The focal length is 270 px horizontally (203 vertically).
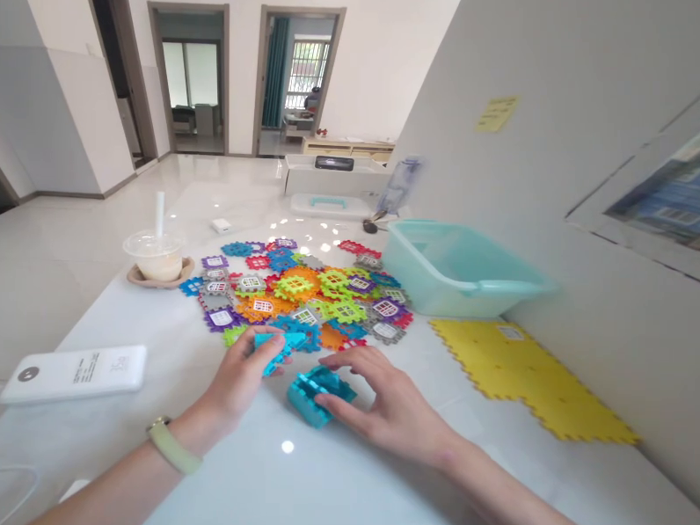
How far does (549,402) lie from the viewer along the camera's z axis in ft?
1.555

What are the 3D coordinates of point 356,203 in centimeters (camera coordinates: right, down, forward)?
(1.9, -26.6, 97.7)

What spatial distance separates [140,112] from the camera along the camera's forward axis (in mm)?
2435

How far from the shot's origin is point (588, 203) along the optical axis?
0.506m

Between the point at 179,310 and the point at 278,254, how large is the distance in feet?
0.874

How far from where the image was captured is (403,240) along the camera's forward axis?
55.1 centimetres

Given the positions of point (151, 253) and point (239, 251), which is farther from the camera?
point (239, 251)

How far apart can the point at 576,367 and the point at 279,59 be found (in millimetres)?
7273

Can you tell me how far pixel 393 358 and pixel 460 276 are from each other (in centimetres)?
27.8

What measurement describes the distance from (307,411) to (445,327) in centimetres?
30.0

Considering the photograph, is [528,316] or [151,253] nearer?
[151,253]

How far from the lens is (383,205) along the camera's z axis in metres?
0.949

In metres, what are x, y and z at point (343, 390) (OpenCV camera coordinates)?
(-0.013, 0.186, 0.338)

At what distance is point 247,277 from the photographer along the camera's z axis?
493 mm

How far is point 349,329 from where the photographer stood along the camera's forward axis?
18.25 inches

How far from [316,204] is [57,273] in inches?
66.59

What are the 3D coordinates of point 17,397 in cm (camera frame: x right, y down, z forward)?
(-36.4, 20.9, 22.0)

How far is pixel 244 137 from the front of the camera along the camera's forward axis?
3530mm

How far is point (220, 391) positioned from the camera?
251 mm

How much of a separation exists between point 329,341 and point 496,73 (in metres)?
0.753
